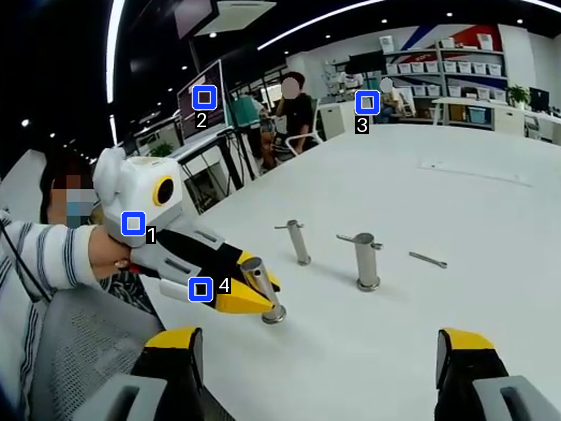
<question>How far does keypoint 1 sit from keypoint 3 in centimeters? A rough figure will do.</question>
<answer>421 centimetres</answer>
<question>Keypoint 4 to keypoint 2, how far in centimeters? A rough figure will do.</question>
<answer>75 centimetres</answer>
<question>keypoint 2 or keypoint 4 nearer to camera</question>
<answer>Keypoint 4</answer>
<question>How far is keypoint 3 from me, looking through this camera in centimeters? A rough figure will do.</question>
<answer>352 centimetres</answer>
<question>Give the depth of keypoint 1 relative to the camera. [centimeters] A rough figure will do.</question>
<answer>15 centimetres</answer>
